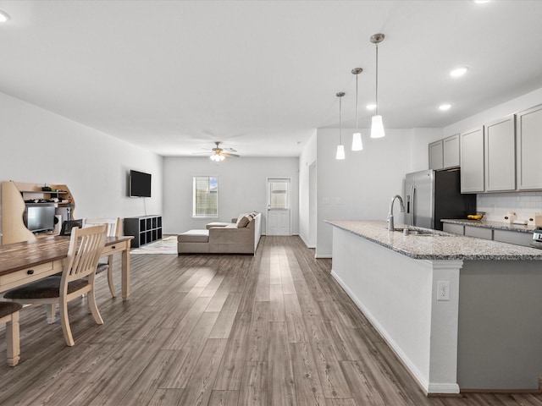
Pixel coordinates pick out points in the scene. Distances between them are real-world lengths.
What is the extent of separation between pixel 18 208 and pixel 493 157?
6756mm

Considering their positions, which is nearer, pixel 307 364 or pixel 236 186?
pixel 307 364

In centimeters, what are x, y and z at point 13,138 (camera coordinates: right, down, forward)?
(-369, -93, 406)

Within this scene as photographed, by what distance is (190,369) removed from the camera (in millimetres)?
2035

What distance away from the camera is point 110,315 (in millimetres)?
2986

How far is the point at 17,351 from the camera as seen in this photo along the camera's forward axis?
6.80 ft

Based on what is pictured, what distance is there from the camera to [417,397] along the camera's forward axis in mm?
1753

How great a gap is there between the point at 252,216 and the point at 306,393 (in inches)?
204

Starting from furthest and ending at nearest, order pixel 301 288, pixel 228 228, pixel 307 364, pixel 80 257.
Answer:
pixel 228 228 → pixel 301 288 → pixel 80 257 → pixel 307 364

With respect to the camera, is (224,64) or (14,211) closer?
(224,64)

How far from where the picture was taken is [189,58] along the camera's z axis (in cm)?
294

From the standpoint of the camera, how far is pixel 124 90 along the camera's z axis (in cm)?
380

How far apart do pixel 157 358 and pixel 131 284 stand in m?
2.20

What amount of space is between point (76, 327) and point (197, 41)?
2932 mm

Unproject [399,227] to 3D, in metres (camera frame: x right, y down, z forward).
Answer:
(1.50, 0.29, 3.31)

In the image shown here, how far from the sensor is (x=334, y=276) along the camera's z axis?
4359 millimetres

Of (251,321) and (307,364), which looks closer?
(307,364)

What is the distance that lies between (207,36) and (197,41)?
13cm

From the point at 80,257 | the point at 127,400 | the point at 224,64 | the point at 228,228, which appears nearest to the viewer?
the point at 127,400

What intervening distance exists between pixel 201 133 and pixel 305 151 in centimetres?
305

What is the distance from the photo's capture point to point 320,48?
8.96ft

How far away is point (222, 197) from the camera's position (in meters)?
9.59

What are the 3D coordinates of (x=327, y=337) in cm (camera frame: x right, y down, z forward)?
(50, 119, 251)
